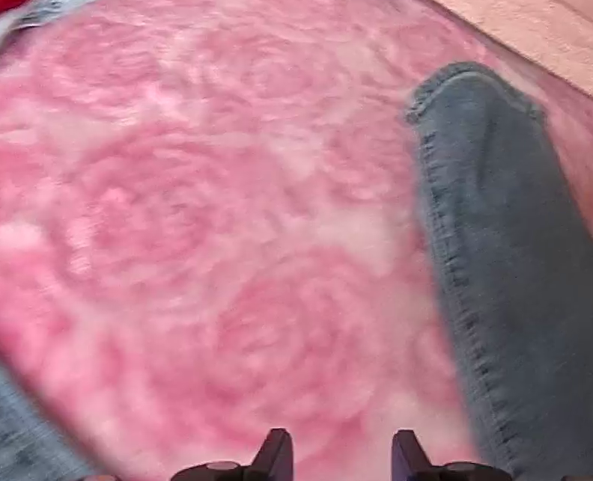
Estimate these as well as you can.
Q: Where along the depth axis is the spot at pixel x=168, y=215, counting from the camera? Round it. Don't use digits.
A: Twelve inches.
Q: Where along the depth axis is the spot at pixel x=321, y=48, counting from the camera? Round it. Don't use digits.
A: Sixteen inches.
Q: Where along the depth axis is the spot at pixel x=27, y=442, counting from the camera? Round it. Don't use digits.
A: Eight inches.
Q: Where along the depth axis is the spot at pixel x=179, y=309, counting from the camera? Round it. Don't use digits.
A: Eleven inches.
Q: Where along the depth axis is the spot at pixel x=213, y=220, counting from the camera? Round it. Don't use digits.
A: Twelve inches.
